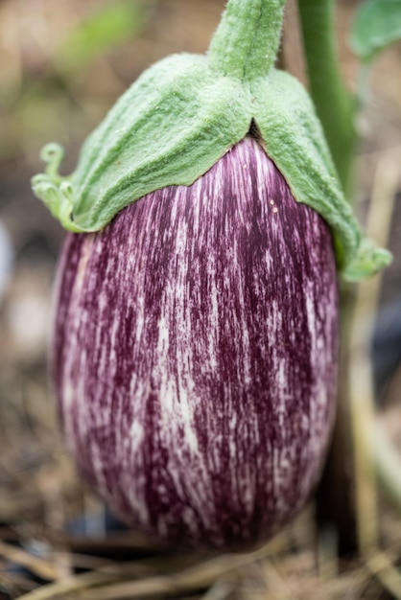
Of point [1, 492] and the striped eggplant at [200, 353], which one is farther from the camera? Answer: point [1, 492]
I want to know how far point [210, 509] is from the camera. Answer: around 0.358 m
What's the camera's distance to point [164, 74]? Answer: around 0.337 m
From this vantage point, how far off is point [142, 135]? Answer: around 0.333 m
